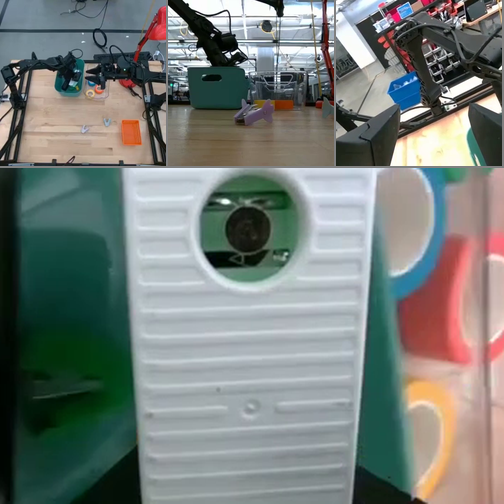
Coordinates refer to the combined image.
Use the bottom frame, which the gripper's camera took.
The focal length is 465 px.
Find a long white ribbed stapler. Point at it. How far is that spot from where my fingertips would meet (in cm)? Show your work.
Where the fingertips would meet: pixel (228, 455), depth ≈ 11.0 cm
Long white ribbed stapler: pixel (245, 327), depth ≈ 6.3 cm
Forward = object depth − fingertip depth = 6.3 − 11.0 = -4.7 cm
Right of the fingertips ≈ -0.2 cm
Down from the fingertips ≈ -2.5 cm
Distance = √(forward² + right² + down²) = √((-4.7)² + (-0.2)² + (-2.5)²) = 5.3 cm
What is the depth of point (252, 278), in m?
0.063
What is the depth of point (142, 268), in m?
0.061
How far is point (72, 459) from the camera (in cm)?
15.3
